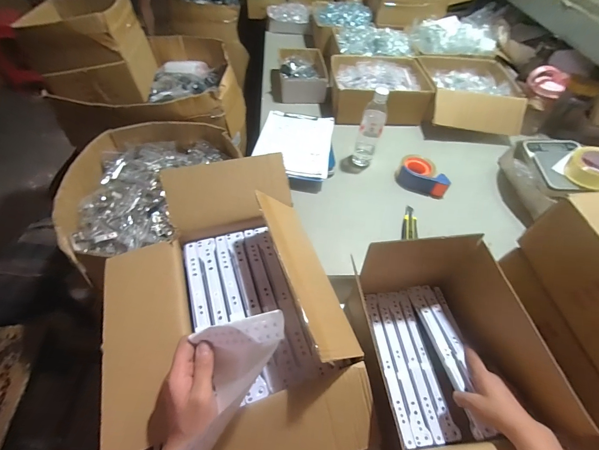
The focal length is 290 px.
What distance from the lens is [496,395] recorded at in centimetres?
47.8

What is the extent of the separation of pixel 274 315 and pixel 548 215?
478 mm

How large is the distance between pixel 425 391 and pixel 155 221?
2.323ft

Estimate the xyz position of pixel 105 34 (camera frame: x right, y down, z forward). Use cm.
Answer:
(-54.0, -53.0, 80.1)

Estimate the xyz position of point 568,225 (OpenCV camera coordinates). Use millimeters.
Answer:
(412, 1, 440)

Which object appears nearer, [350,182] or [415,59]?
[350,182]

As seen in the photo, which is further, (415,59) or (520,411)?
(415,59)

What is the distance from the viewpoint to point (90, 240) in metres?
0.639

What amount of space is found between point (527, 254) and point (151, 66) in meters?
1.280

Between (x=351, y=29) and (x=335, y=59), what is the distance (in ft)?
0.968

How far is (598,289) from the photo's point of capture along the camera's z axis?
0.405 metres

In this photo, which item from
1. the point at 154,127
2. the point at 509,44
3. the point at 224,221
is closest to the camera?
the point at 224,221

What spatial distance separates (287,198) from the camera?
1.976 ft

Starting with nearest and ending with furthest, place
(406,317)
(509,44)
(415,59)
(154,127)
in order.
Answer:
(406,317), (154,127), (415,59), (509,44)

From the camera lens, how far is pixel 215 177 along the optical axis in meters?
0.561

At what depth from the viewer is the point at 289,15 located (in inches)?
55.73

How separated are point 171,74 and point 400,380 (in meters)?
1.230

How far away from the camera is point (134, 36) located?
953 millimetres

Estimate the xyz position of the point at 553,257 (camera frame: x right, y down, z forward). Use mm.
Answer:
(409, 53, 464)

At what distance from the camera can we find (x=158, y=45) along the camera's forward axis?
44.79 inches

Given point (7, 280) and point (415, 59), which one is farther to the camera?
point (415, 59)

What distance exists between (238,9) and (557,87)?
5.001 feet

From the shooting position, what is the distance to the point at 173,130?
86.2 cm
